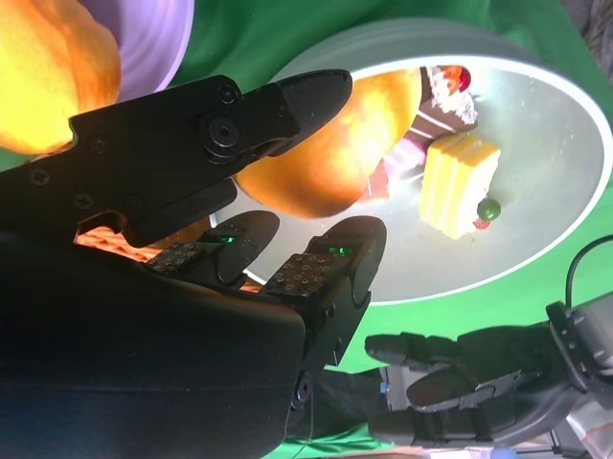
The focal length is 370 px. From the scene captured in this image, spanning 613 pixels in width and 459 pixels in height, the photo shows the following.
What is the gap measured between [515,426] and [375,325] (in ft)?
0.987

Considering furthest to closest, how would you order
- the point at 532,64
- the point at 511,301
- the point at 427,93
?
1. the point at 511,301
2. the point at 427,93
3. the point at 532,64

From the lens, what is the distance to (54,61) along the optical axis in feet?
0.513

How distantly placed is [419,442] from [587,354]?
133 millimetres

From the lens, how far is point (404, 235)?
0.970 ft

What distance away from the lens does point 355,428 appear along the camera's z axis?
1034 millimetres

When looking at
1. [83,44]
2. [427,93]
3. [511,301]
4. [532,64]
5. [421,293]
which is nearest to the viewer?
[532,64]

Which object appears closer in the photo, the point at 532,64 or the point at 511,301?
the point at 532,64

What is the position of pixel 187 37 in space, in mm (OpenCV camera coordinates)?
(-60, -93, 180)

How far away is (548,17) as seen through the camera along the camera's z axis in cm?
24.4

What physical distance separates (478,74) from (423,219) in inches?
4.40

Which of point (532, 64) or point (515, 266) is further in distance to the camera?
point (515, 266)

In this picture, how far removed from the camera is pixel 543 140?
0.687 ft

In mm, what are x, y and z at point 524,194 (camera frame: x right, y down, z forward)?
(137, -22, 237)

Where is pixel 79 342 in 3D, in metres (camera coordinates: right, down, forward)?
(-0.029, 0.015, 0.047)

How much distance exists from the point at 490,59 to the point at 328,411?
1.037 metres

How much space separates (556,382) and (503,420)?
4.9cm

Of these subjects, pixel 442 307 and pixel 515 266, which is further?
pixel 442 307

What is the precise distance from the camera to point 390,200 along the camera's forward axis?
0.963 feet

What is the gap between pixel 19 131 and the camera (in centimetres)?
17.8

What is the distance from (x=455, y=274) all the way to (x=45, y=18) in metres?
0.273

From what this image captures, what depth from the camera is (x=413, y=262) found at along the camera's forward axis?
0.290 meters

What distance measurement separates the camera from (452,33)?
13.9 centimetres
